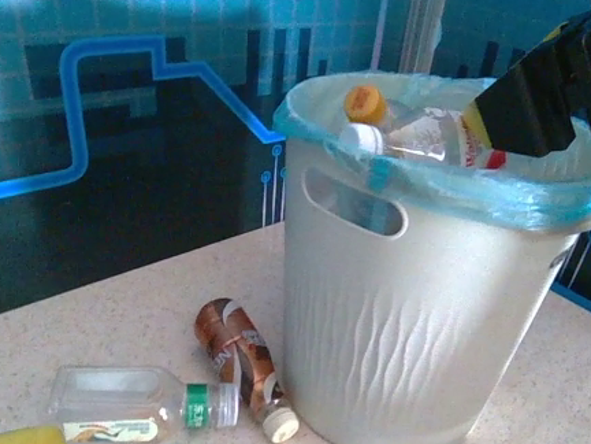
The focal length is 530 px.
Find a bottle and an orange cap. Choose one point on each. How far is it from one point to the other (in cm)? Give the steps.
Bottle: at (115, 404), depth ~ 46.7 cm
Orange cap: at (365, 106), depth ~ 43.8 cm
Difference across the image ~ 33.4 cm
Depth difference = 46.7 - 43.8 = 2.9 cm
Total distance = sqrt(difference across the image**2 + depth difference**2) = sqrt(33.4**2 + 2.9**2) = 33.5 cm
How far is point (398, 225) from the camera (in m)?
0.347
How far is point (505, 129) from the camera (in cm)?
35.2
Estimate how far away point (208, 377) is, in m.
0.571
